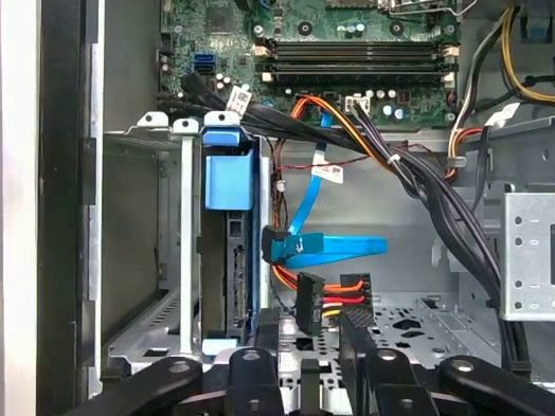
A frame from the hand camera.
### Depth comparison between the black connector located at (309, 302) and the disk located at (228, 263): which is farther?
the disk

